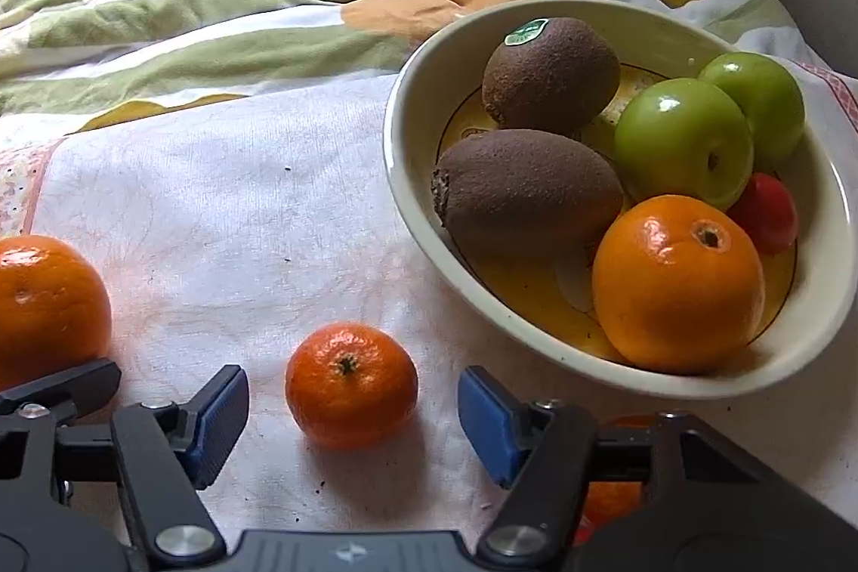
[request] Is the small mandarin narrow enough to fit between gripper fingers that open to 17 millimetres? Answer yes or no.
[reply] no
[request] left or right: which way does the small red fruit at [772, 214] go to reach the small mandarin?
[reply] left
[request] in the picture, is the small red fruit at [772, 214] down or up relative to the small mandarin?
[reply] up
